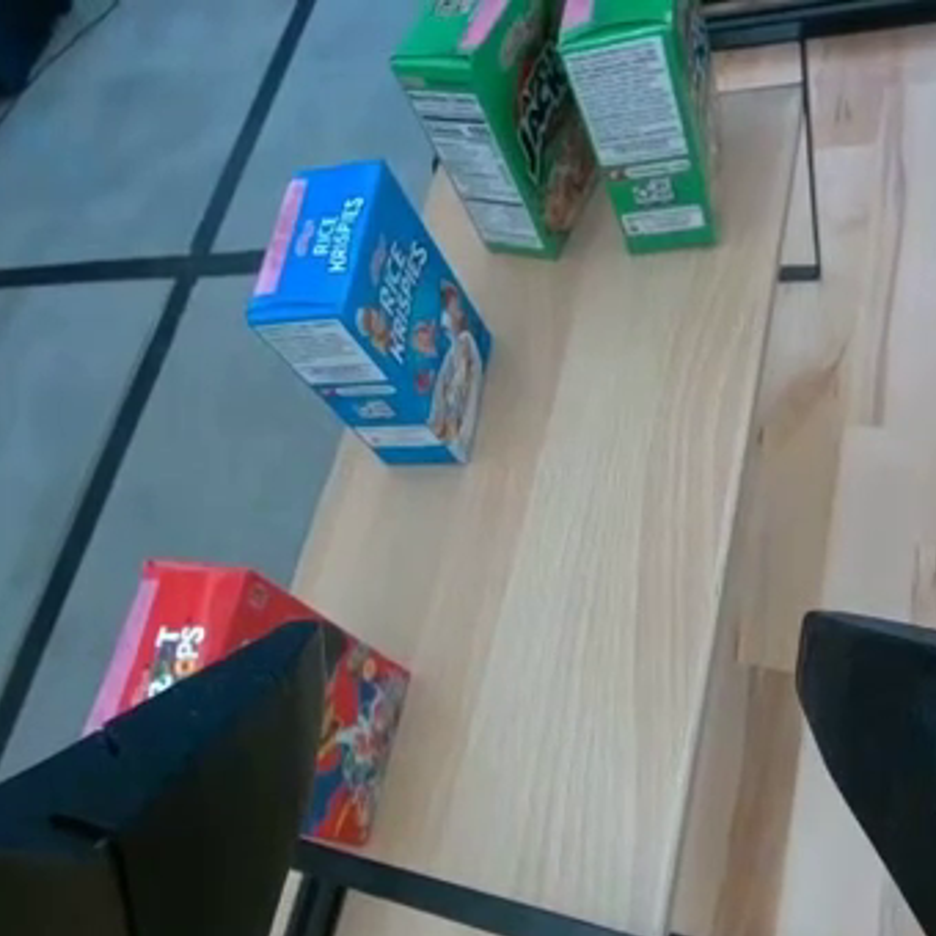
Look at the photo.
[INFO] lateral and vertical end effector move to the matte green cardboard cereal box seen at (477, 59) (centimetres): 1.1 to the left / 10.2 up
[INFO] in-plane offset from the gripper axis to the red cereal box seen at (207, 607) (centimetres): 9.4 to the left / 6.9 down
